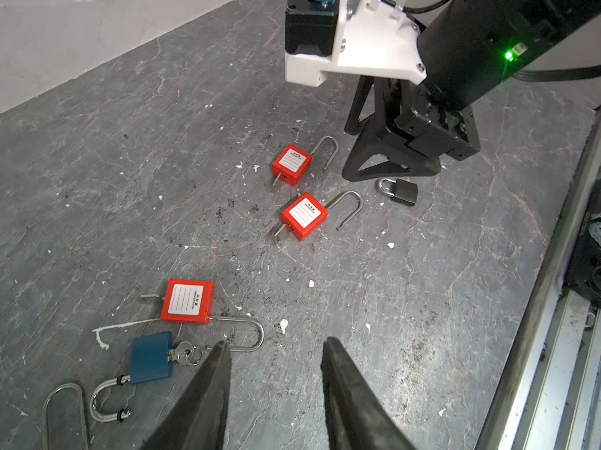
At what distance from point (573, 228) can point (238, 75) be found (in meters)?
0.535

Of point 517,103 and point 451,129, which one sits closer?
point 451,129

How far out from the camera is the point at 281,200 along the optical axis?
335mm

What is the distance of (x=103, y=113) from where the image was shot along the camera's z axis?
36.0cm

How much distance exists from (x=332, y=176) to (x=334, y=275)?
0.442ft

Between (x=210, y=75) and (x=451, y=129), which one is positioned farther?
(x=210, y=75)

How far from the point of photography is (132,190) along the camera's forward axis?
0.312 metres

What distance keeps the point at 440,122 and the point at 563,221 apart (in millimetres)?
334

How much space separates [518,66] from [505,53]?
1.2 centimetres

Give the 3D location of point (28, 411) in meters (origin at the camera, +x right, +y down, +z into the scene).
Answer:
(-0.244, 0.157, 0.211)

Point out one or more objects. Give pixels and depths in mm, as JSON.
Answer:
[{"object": "key", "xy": [183, 353], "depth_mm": 242}, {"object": "blue padlock", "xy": [150, 357], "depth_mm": 229}]

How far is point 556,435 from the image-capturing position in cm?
26.7

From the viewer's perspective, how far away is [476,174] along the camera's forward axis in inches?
15.50

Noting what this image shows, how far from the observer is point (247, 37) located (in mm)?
484

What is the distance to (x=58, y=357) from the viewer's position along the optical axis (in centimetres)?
22.9

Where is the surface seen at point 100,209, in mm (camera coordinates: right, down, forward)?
(-254, -18, 296)

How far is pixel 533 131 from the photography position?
450 millimetres
